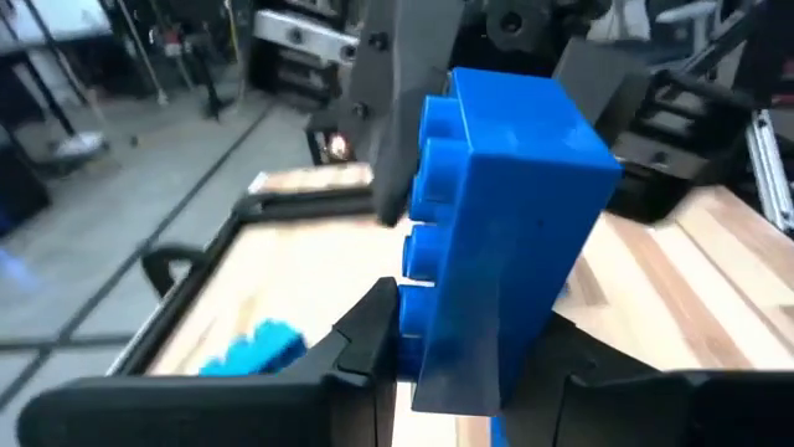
how long the blue block at column 516, row 179 is (cm)? 7.1cm
Width across the blue block at column 516, row 179, please. (in cm) 2.7cm
Could you estimate how far the blue block at column 516, row 179 is from the camera (cm)? 5.6cm
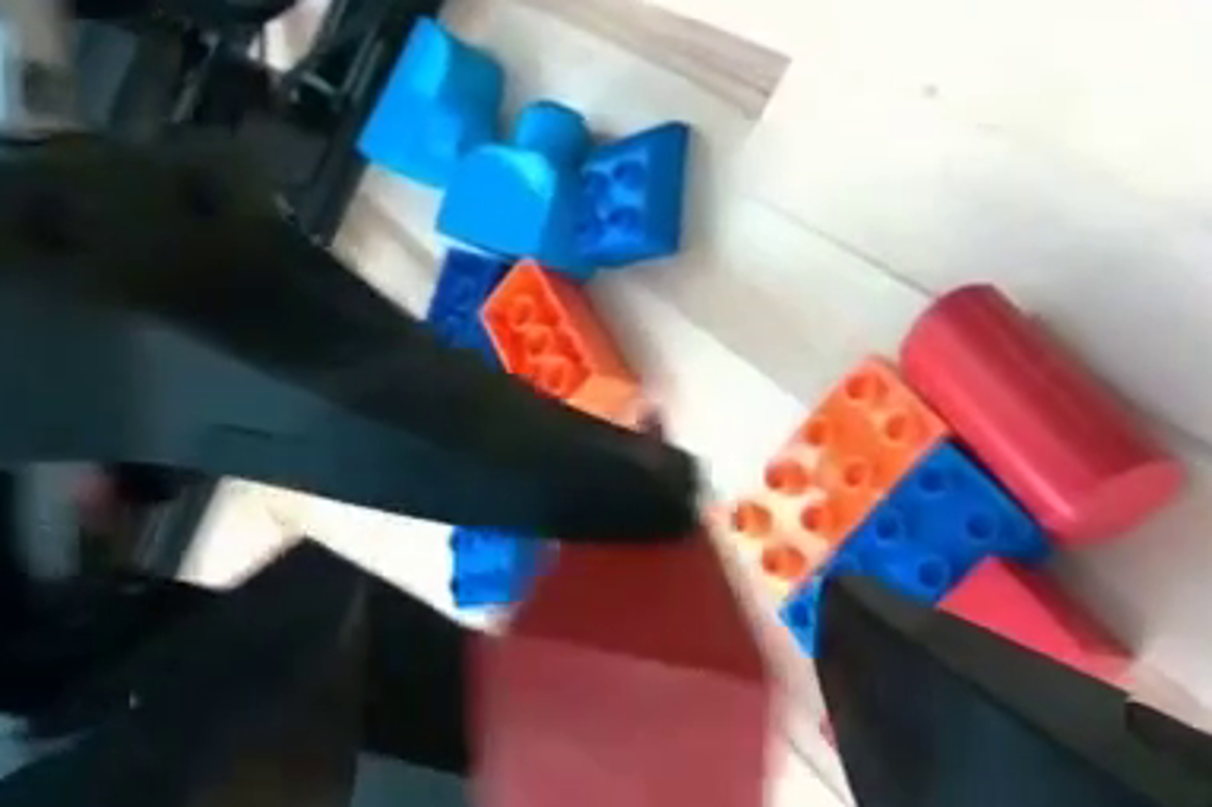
how long the red block at column 1049, row 431 is (cm)? 6.6cm
Width across the small orange plastic brick at column 859, row 441, please. (in cm) 3.0cm
Could you estimate how far the red block at column 1049, row 431 is from the camera (cm)? 22.5cm
